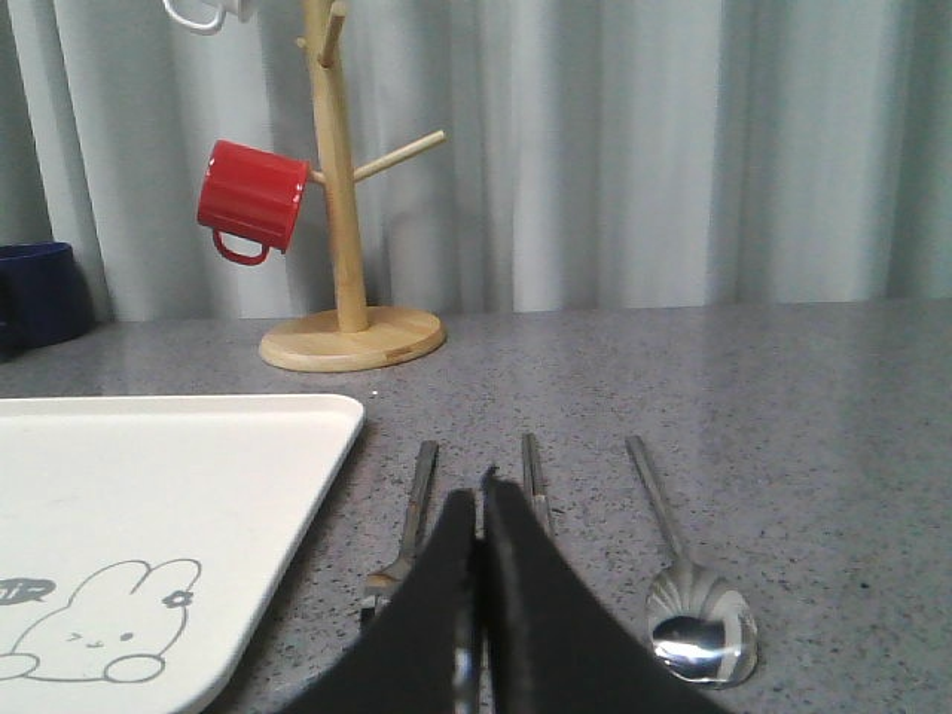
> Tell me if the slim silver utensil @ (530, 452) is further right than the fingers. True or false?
True
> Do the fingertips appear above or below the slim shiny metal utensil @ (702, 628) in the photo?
Above
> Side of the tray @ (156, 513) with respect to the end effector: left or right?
Left
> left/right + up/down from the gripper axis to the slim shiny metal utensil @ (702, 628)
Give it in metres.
Right: 0.075 metres / down: 0.110 metres
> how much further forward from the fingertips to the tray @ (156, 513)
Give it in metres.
0.204 metres
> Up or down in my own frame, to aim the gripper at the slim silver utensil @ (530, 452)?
Down
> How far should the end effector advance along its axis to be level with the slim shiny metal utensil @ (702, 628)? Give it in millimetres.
104 millimetres
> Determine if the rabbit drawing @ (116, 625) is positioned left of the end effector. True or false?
True
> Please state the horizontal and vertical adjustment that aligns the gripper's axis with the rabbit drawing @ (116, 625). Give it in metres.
Left: 0.136 metres / down: 0.126 metres
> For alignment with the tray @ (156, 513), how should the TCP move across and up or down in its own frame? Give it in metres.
Left: 0.156 metres / down: 0.132 metres
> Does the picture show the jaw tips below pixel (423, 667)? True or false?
False
